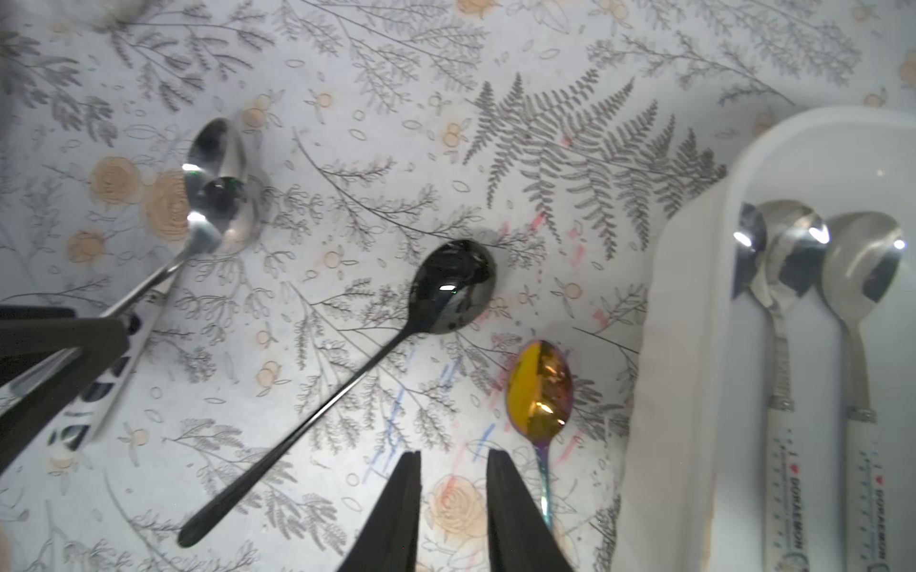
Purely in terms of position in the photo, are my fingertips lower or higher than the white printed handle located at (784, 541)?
higher

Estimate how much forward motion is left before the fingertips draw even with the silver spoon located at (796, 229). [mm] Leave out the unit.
88

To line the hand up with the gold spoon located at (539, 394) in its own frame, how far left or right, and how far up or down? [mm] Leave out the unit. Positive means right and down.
(+39, +23)

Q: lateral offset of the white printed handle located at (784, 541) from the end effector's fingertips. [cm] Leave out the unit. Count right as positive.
+15.7

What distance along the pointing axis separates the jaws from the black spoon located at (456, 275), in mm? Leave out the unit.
80

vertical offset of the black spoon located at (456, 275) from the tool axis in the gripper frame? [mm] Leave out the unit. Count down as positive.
-22

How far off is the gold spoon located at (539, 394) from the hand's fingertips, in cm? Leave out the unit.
6.9

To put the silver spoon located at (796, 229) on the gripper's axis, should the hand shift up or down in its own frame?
up

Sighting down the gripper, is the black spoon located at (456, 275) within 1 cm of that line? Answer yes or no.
no

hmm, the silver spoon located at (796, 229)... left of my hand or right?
right

